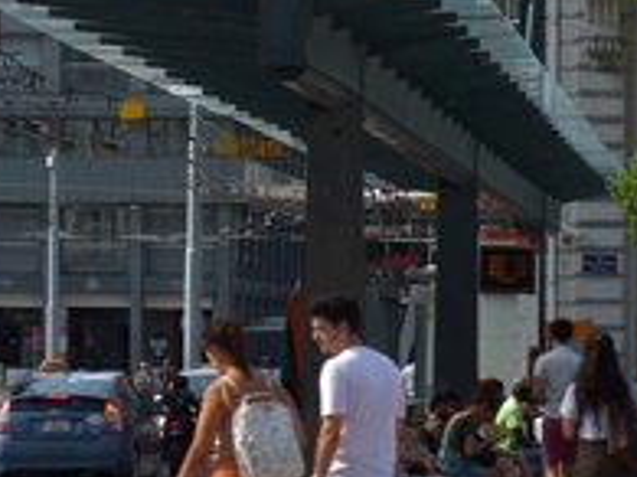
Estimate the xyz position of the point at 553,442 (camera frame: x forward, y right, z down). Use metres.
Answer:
(31.45, 1.91, 1.66)

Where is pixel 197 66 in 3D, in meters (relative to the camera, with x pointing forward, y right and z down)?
(26.93, -0.85, -1.20)

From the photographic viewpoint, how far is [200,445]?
1720 cm

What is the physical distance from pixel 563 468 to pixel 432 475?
7.96 feet

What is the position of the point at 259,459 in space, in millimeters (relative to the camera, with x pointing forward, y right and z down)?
(16919, -258, 970)

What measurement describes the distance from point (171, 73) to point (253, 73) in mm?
1464

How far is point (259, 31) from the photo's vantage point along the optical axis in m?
22.4

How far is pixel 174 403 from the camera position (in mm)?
54442

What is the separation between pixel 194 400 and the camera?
55.1 metres

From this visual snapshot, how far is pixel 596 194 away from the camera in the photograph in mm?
47230

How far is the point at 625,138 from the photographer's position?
2007 inches

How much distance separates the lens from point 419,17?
24.2 metres

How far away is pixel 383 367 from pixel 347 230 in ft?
27.2

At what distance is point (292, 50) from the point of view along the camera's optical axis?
22.2 m

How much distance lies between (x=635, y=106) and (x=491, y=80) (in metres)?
22.3

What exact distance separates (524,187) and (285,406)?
26747 mm

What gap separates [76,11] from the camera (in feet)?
74.3
